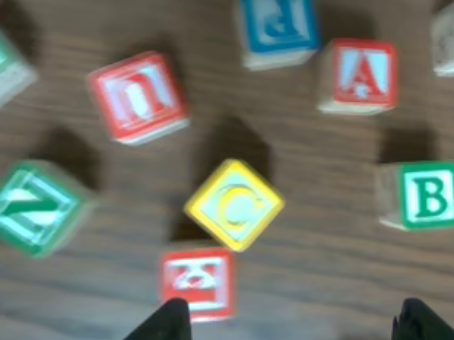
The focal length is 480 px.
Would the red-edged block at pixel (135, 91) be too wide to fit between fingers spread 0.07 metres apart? no
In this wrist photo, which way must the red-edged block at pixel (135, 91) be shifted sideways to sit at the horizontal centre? right
